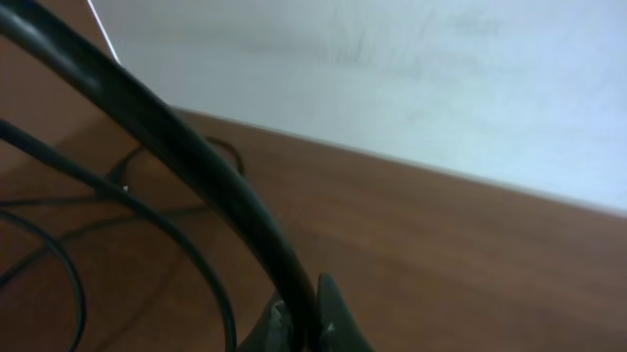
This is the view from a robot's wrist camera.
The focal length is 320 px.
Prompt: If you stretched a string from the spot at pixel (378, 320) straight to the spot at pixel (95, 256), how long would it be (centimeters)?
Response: Approximately 29.2 cm.

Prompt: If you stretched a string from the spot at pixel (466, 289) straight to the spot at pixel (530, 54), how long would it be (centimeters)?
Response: Approximately 22.5 cm.

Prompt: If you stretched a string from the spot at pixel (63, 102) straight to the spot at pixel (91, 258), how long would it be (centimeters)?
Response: Approximately 28.5 cm.

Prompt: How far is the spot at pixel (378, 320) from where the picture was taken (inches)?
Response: Approximately 10.7 in.

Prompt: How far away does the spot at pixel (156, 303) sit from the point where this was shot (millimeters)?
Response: Approximately 288 mm.

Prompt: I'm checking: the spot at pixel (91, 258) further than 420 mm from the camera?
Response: No.

